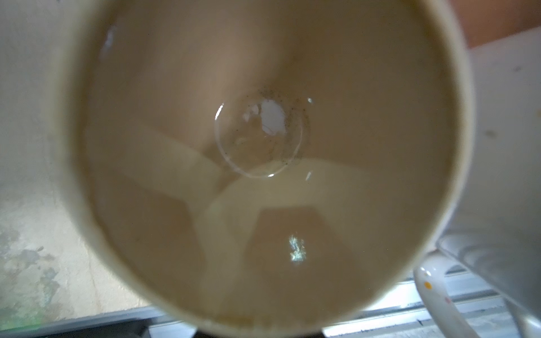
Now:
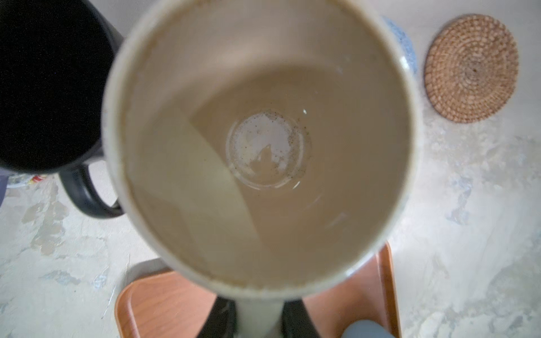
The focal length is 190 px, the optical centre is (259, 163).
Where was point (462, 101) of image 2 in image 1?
out of view
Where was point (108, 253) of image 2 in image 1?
out of view
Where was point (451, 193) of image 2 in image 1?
out of view
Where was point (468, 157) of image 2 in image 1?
out of view
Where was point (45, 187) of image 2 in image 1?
out of view
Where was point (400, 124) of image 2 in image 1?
moved
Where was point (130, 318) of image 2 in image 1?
out of view
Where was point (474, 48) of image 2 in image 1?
out of view
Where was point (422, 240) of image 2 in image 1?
out of view
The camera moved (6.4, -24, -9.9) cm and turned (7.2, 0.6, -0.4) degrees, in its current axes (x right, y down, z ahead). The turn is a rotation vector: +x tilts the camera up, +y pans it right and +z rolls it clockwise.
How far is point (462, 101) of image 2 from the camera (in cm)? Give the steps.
Same point in image 1: out of view, so can't triangulate
Estimated depth ≈ 21.0 cm
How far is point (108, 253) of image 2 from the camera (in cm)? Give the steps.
Same point in image 1: out of view, so can't triangulate
Estimated depth ≈ 21.0 cm
